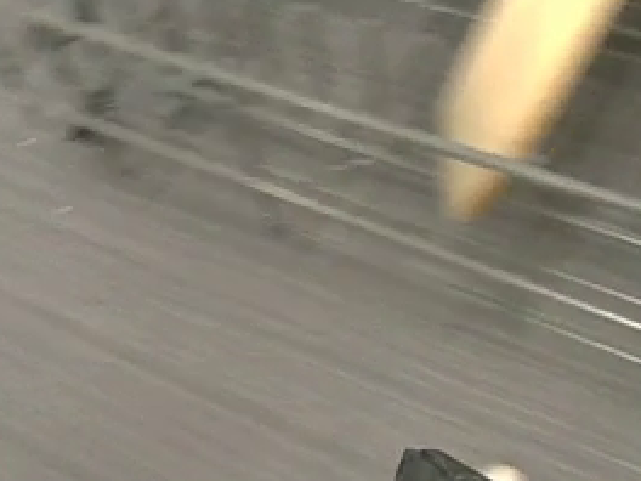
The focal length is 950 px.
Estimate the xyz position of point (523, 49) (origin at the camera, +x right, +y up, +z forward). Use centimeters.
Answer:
(5.9, 5.6, 31.2)

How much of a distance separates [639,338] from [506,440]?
74 millimetres

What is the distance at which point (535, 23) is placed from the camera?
0.31 meters

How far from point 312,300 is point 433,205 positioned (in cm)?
7.6

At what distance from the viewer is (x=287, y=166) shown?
1.670 ft

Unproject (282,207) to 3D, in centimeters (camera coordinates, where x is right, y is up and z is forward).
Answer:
(-2.0, 1.6, 49.7)

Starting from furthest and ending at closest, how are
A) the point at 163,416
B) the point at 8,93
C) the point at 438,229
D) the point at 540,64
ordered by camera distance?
the point at 8,93 > the point at 438,229 > the point at 163,416 > the point at 540,64

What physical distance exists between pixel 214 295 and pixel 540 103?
21.8 cm

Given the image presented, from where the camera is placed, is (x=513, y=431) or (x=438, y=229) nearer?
(x=513, y=431)

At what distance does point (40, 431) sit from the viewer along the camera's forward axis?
0.45 meters

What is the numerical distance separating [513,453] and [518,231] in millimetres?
108

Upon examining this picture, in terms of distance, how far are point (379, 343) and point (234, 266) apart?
0.08 metres

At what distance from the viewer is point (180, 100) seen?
53.6cm

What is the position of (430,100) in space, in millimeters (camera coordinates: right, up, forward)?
(53, 69, 511)

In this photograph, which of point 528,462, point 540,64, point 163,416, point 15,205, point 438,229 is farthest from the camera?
point 15,205

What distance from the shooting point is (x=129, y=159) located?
524mm

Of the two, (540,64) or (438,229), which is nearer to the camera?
(540,64)

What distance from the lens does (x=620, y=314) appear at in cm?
44.8

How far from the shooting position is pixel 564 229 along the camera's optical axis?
0.47 m

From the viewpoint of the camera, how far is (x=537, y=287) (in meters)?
0.46

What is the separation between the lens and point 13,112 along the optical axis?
55.2cm

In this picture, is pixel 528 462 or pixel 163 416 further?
pixel 163 416

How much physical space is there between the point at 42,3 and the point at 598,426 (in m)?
0.40
